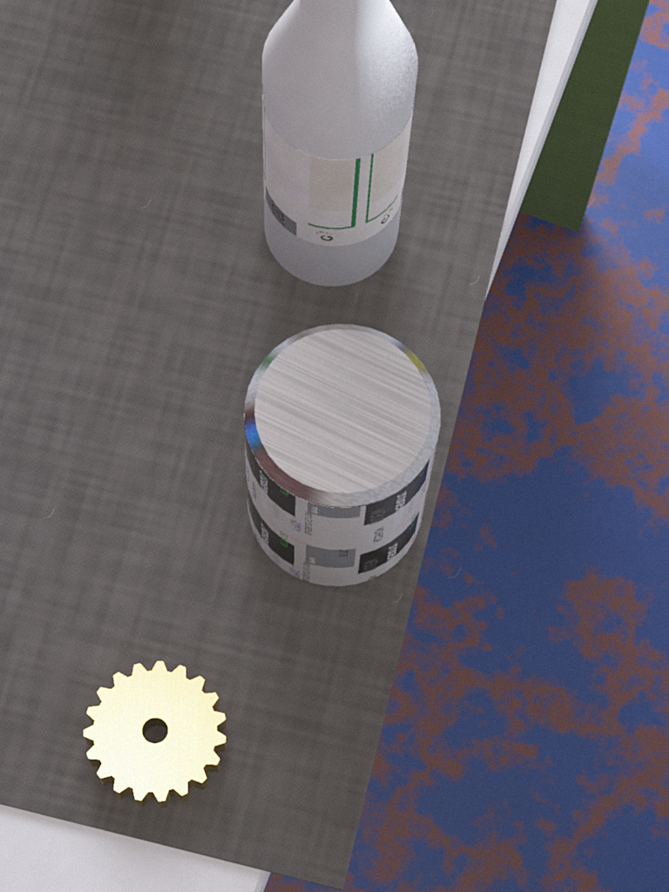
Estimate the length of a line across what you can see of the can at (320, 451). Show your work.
True size ≈ 7.2 cm
Opposite edges: (245, 436), (430, 473)
Size in the image = √((430 - 245)² + (473 - 436)²) = 189 px
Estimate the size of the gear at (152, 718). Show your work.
True size ≈ 5.4 cm
Opposite edges: (143, 668), (168, 802)
Size in the image = √((168 - 143)² + (802 - 668)²) = 136 px
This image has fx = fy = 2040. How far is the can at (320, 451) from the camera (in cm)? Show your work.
Distance = focal length × true size / size in the image = 2040 × 7.2 / 189 = 77.7 cm
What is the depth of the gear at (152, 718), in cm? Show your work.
Distance = focal length × true size / size in the image = 2040 × 5.4 / 136 = 81.0 cm
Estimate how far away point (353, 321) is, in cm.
89.5
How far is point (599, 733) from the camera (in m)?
1.665
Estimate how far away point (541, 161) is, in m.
1.739
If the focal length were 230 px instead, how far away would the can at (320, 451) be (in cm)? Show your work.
Distance = focal length × true size / size in the image = 230 × 7.2 / 189 = 8.8 cm
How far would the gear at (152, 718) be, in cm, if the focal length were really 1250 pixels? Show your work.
Distance = focal length × true size / size in the image = 1250 × 5.4 / 136 = 49.6 cm
